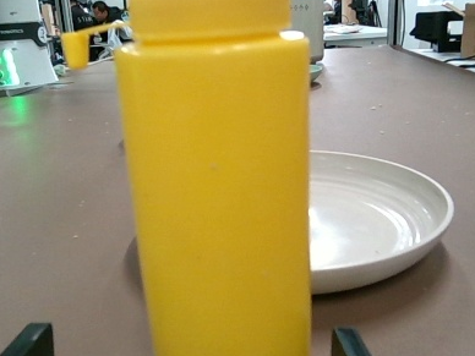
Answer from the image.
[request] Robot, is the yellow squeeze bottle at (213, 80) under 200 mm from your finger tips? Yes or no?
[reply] yes
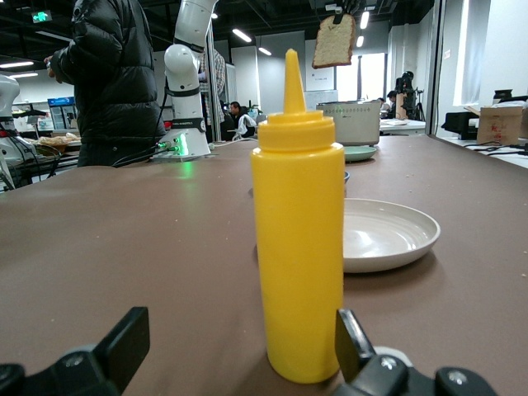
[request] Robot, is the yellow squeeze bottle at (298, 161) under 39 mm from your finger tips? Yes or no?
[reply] no
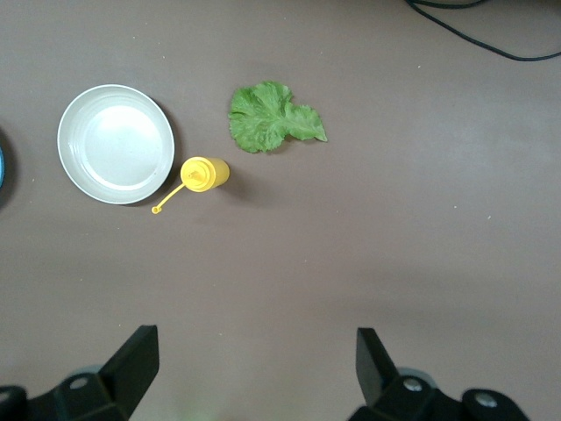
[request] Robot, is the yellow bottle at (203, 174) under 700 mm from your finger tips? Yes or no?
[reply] yes
